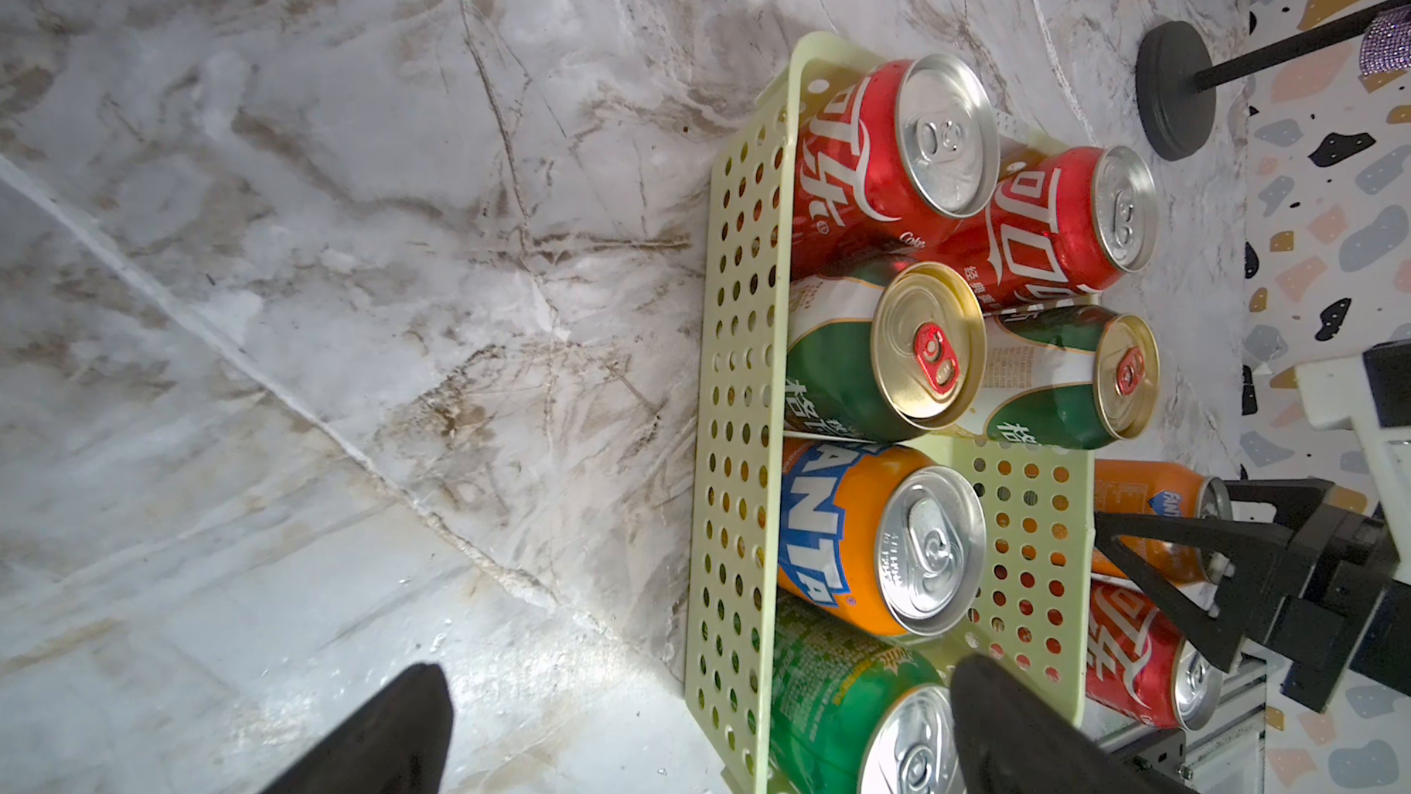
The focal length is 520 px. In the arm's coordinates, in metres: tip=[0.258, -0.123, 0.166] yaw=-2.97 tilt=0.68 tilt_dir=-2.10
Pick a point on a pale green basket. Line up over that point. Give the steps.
Pale green basket: at (1024, 624)
Spot straight below the gripper: (537, 525)
Gap right in the picture ≈ 0.265 m
Gap up in the picture ≈ -0.068 m
Picture right, in the arm's axes = (cos(yaw), sin(yaw)) = (cos(-2.97), sin(-2.97)) = (-0.985, -0.171)
Picture up, in the arm's axes = (-sin(yaw), cos(yaw)) = (0.171, -0.985)
Move = gap right × picture right + gap up × picture up = 0.265 × (-0.985, -0.171) + (-0.068) × (0.171, -0.985) = (-0.273, 0.022) m
New position = tip + move = (0.258, -0.123) + (-0.273, 0.022) = (-0.015, -0.101) m
Distance to move = √((-0.273)² + 0.022²) = 0.274 m
Lined up to begin with (within 0.02 m)? 0.274 ≥ 0.02, so no
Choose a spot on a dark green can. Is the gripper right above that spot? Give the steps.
Dark green can: at (859, 702)
Spot straight below the gripper: (537, 525)
Gap right in the picture ≈ 0.087 m
Gap up in the picture ≈ -0.044 m
Picture right, in the arm's axes = (cos(yaw), sin(yaw)) = (cos(-2.97), sin(-2.97)) = (-0.985, -0.171)
Picture up, in the arm's axes = (-sin(yaw), cos(yaw)) = (0.171, -0.985)
Move = gap right × picture right + gap up × picture up = 0.087 × (-0.985, -0.171) + (-0.044) × (0.171, -0.985) = (-0.093, 0.028) m
New position = tip + move = (0.258, -0.123) + (-0.093, 0.028) = (0.165, -0.095) m
Distance to move = √((-0.093)² + 0.028²) = 0.097 m
Lined up (within 0.02 m)? 0.097 ≥ 0.02, so no
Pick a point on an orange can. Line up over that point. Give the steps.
Orange can: at (880, 515)
Spot straight below the gripper: (537, 525)
Gap right in the picture ≈ 0.087 m
Gap up in the picture ≈ 0.015 m
Picture right, in the arm's axes = (cos(yaw), sin(yaw)) = (cos(-2.97), sin(-2.97)) = (-0.985, -0.171)
Picture up, in the arm's axes = (-sin(yaw), cos(yaw)) = (0.171, -0.985)
Move = gap right × picture right + gap up × picture up = 0.087 × (-0.985, -0.171) + 0.015 × (0.171, -0.985) = (-0.083, -0.030) m
New position = tip + move = (0.258, -0.123) + (-0.083, -0.030) = (0.175, -0.153) m
Distance to move = √((-0.083)² + (-0.030)²) = 0.088 m
Lined up to begin with (within 0.02 m)? 0.088 ≥ 0.02, so no
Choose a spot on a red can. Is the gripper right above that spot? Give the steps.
Red can: at (1153, 679)
Spot straight below the gripper: (537, 525)
Gap right in the picture ≈ 0.293 m
Gap up in the picture ≈ -0.082 m
Picture right, in the arm's axes = (cos(yaw), sin(yaw)) = (cos(-2.97), sin(-2.97)) = (-0.985, -0.171)
Picture up, in the arm's axes = (-sin(yaw), cos(yaw)) = (0.171, -0.985)
Move = gap right × picture right + gap up × picture up = 0.293 × (-0.985, -0.171) + (-0.082) × (0.171, -0.985) = (-0.303, 0.031) m
New position = tip + move = (0.258, -0.123) + (-0.303, 0.031) = (-0.045, -0.092) m
Distance to move = √((-0.303)² + 0.031²) = 0.305 m
Lined up (within 0.02 m)? 0.305 ≥ 0.02, so no
